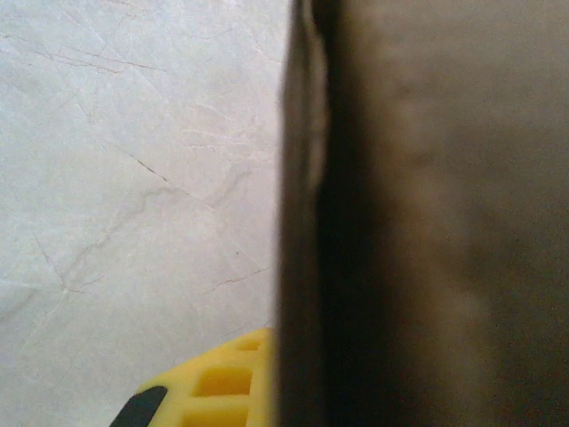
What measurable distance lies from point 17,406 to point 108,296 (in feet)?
0.157

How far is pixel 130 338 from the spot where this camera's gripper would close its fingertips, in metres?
0.095

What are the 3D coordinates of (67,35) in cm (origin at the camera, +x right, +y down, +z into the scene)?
(-10.2, -8.6, 16.6)

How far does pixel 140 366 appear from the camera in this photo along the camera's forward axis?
0.156 m

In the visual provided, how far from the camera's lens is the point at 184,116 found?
0.202 meters

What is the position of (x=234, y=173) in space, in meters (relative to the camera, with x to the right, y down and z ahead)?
(-0.028, -0.026, 0.219)

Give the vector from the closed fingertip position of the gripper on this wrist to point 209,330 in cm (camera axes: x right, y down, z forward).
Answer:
(-3.8, 2.6, 9.1)

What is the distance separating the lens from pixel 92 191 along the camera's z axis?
0.159 m

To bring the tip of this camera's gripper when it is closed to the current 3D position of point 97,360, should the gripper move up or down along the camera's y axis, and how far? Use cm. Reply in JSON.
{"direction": "down", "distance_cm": 2.6}

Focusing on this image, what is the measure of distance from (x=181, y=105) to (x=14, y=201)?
0.329ft

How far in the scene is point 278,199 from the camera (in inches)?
9.48

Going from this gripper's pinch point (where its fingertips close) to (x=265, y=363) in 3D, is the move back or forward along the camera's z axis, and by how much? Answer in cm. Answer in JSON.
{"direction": "back", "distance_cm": 2.2}

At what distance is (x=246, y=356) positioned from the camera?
0.074 metres

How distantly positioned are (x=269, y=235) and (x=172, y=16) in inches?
5.85

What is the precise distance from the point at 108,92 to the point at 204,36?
8.5cm

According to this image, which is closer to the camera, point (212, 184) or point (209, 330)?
point (209, 330)

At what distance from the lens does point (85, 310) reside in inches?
5.77

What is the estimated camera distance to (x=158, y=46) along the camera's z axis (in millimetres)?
201

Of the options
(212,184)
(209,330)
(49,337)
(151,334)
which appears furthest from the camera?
(212,184)

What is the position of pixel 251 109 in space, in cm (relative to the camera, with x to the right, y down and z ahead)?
(-2.0, -7.3, 24.2)

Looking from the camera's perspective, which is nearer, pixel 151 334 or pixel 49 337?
pixel 49 337

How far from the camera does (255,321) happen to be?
205 mm

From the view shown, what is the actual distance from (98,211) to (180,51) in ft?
0.373

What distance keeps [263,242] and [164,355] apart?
0.088 metres

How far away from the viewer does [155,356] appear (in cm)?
16.2

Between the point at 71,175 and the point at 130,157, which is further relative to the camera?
the point at 130,157

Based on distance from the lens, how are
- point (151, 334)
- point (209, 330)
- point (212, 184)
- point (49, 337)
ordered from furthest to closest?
point (212, 184) > point (209, 330) > point (151, 334) > point (49, 337)
